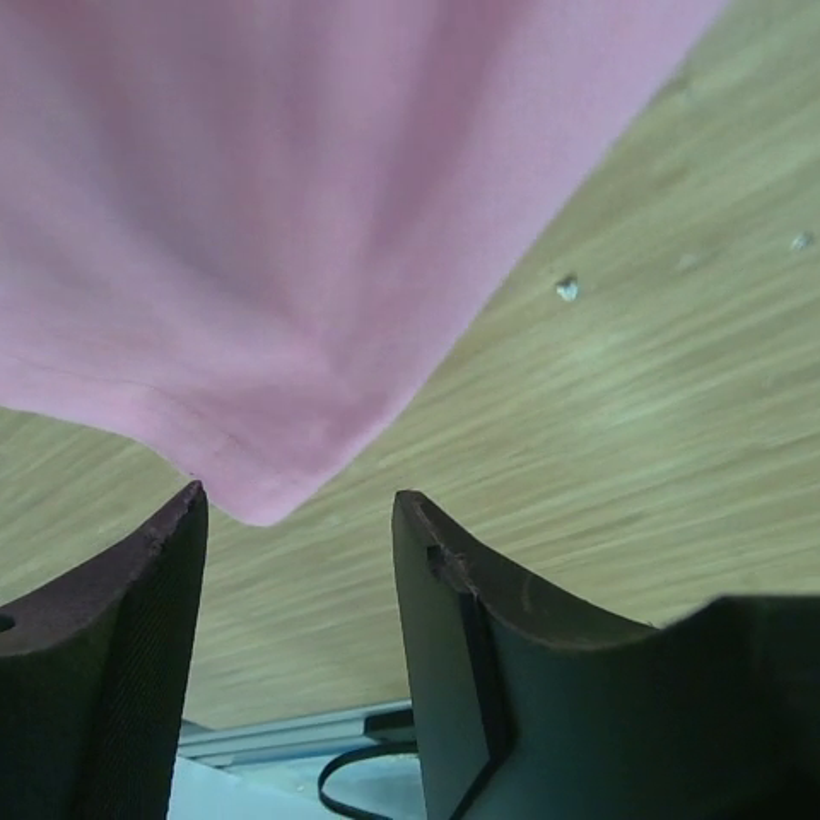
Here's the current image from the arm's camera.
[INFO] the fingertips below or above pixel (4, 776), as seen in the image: Above
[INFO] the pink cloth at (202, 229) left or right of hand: Left
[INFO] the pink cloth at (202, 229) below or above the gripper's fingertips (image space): Above
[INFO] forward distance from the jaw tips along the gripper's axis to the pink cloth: 4.6 cm
